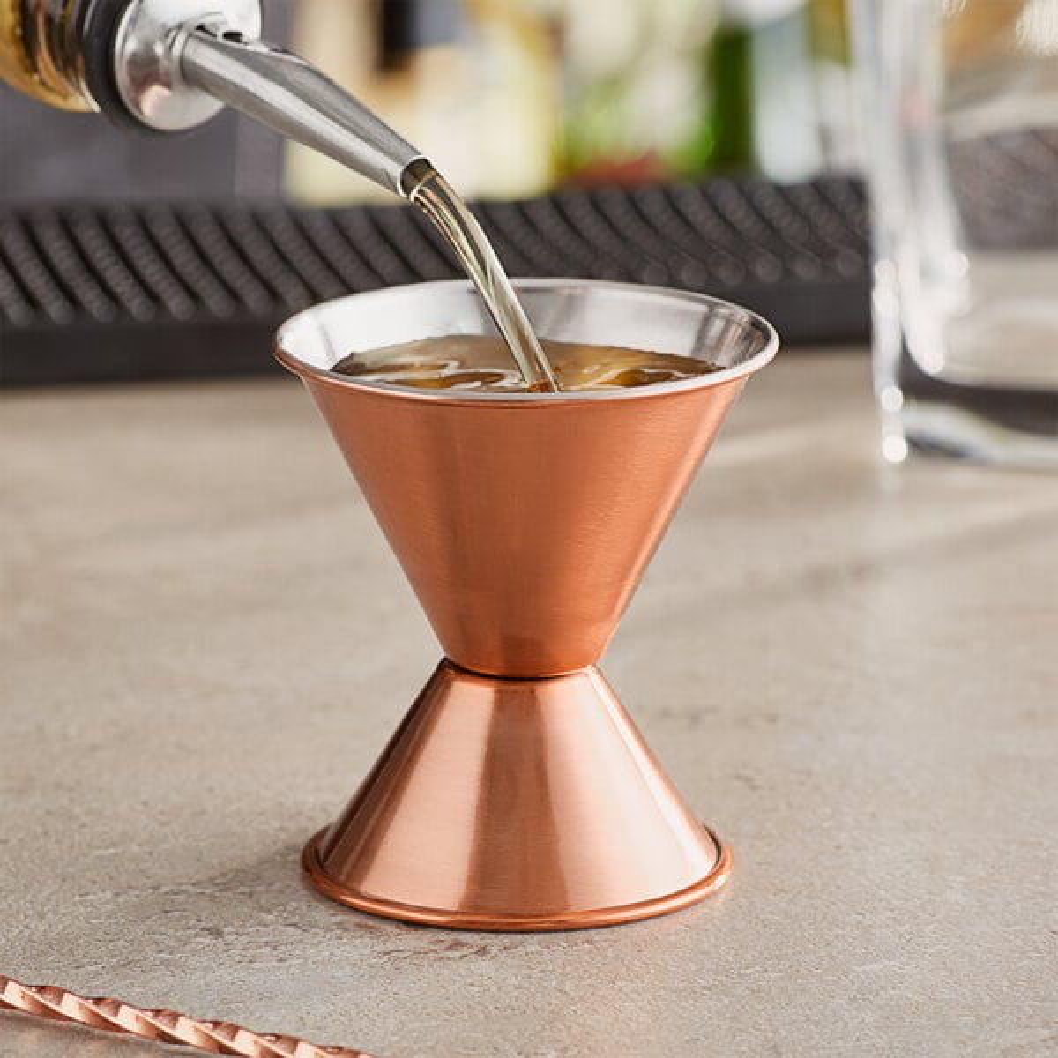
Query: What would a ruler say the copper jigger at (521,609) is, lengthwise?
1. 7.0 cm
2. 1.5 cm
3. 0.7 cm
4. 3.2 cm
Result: 1. 7.0 cm
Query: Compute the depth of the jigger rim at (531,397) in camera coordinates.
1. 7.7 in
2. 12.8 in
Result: 2. 12.8 in
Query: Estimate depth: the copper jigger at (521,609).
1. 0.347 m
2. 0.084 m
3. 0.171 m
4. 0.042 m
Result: 1. 0.347 m
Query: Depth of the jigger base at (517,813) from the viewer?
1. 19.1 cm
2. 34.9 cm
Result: 2. 34.9 cm
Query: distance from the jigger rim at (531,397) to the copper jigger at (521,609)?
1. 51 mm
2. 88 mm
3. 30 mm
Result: 3. 30 mm
